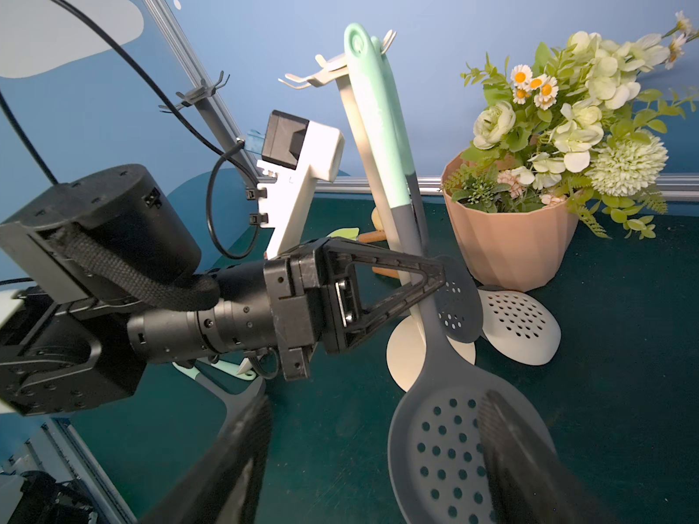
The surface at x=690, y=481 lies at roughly 0.287m from the camera.
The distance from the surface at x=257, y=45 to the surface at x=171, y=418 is 0.744m.
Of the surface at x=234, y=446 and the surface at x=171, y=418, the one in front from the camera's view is the surface at x=234, y=446.
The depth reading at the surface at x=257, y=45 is 0.659m.
